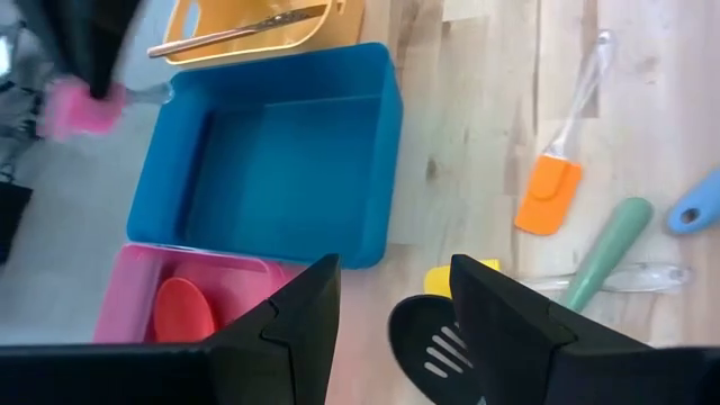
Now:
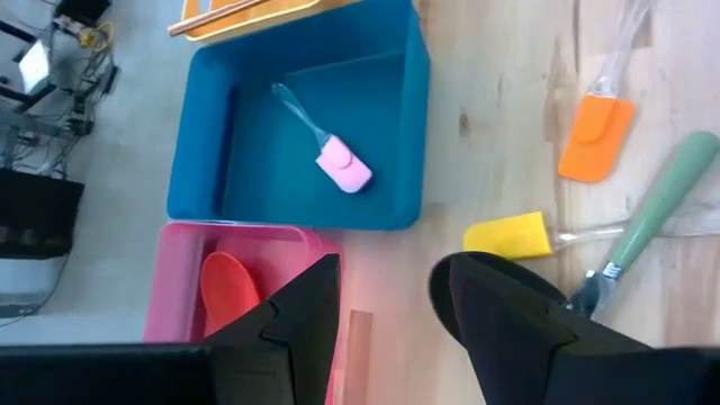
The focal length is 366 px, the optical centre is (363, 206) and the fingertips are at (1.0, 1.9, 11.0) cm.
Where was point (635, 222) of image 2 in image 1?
[581, 274]
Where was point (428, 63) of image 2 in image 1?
[401, 109]
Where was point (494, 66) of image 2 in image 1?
[461, 119]
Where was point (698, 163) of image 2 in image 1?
[634, 226]
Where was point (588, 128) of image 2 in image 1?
[543, 186]
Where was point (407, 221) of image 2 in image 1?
[372, 260]
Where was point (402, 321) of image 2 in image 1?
[359, 362]
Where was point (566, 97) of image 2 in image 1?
[524, 154]
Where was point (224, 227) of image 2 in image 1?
[185, 254]
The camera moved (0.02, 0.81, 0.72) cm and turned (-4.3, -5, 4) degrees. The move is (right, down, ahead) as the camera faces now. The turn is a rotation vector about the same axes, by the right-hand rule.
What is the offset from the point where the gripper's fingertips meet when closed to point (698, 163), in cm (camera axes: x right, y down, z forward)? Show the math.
Match in image 1: (634, 226)
Lens distortion: small
Corrected for the turn = (634, 226) rotated by (4.3, 5, -4) degrees = (687, 177)
Shift in y = 177 - 163 = 14 px
Pixels from centre = 177 - 206 = -29 px
Depth = (focal length × move down - pixels from centre × move ahead) / shift = (366 × 0.81 - (-29) × 0.72) / 14 = (296.46 - (-20.88)) / 14 = 317.34 / 14 = 22.7 cm
Right of the camera ≈ 21.1 cm
Down from the camera ≈ -2.7 cm
Offset = (right, down, depth) - fingertips = (21.1, -2.7, 22.7) - (1.0, 1.9, 11.0) = (20.1, -4.6, 11.7) cm
Would closing now pinch that exact spot? no
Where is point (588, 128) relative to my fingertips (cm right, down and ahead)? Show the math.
Match in image 1: (543, 186)
Lens distortion: small
Corrected for the turn = (543, 186) rotated by (4.3, 5, -4) degrees = (583, 142)
Shift in y = 142 - 128 = 14 px
Pixels from centre = 142 - 206 = -64 px
Depth = (focal length × move down - pixels from centre × move ahead) / shift = (366 × 0.81 - (-64) × 0.72) / 14 = (296.46 - (-46.08)) / 14 = 342.54 / 14 = 24.5 cm
Right of the camera ≈ 15.3 cm
Down from the camera ≈ -5.2 cm
Offset = (right, down, depth) - fingertips = (15.3, -5.2, 24.5) - (1.0, 1.9, 11.0) = (14.3, -7.1, 13.5) cm
Would closing now pinch that exact spot? no
